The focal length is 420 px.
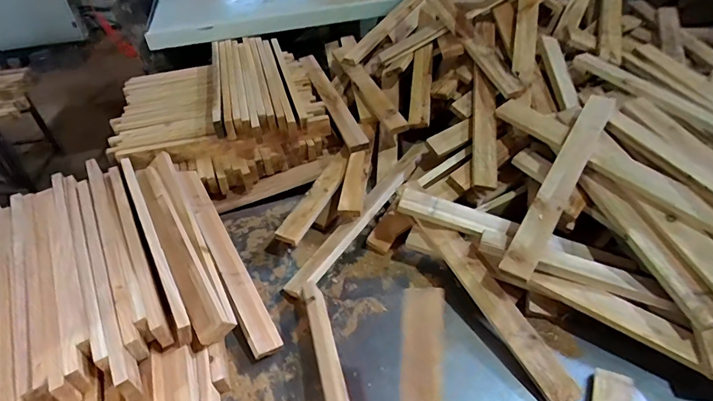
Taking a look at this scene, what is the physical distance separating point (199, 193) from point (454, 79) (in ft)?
2.35

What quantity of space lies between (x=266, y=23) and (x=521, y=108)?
101.5cm

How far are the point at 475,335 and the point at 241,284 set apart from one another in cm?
44.1

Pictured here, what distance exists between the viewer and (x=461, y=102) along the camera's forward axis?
104.9 cm

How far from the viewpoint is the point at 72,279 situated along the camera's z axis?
692 millimetres

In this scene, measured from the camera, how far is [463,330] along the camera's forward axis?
76.4 centimetres

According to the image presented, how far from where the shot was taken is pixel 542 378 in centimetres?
66.4

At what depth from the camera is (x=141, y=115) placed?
114.5 cm

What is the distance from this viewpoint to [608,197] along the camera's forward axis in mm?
814

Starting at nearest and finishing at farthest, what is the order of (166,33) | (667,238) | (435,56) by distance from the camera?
(667,238) < (435,56) < (166,33)

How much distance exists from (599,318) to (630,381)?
0.333ft

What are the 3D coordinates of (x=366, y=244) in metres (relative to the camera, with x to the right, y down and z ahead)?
(0.021, 0.096, 0.918)

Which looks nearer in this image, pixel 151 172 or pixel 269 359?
pixel 269 359

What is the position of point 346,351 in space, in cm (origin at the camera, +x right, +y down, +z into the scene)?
(-1.8, 26.4, 73.4)

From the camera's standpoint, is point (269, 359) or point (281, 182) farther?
point (281, 182)

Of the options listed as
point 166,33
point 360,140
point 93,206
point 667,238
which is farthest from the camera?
point 166,33

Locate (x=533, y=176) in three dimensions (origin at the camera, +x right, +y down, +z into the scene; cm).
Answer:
(39.0, -5.4, 92.7)

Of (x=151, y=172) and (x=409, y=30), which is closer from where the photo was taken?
(x=151, y=172)

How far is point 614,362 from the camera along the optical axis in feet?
2.33

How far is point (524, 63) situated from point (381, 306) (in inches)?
28.84

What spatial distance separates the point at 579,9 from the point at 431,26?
47.4 cm

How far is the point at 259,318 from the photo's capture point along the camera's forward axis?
76.2cm

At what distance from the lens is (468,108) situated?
103.4 cm
